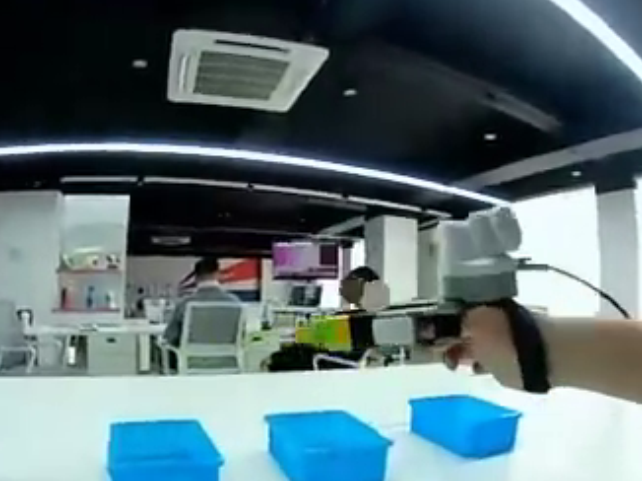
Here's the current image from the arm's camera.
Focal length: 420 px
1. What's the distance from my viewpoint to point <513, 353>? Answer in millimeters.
~280mm
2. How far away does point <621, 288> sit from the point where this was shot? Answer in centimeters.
~366.2cm
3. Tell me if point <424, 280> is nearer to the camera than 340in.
yes
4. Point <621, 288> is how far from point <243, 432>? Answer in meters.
~4.576m
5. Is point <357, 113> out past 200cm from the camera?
yes
